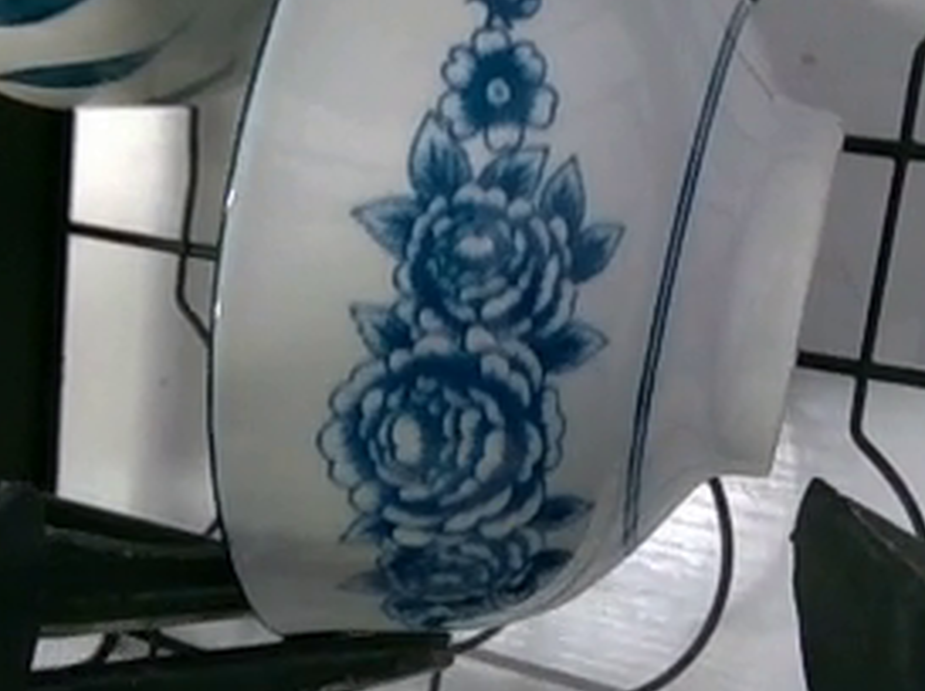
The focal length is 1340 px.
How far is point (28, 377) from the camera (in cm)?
28.8
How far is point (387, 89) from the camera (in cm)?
14.6
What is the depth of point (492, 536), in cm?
15.9
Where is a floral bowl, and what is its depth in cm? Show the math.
Pixel: (526, 211)
Edges: (233, 175), (804, 294)
Apparent size = sqrt((804 - 233)^2 + (294 - 175)^2) = 583 px
Real size: about 7.0 cm
Distance = focal length * real size / apparent size = 1340 * 7.0 / 583 = 16.1 cm
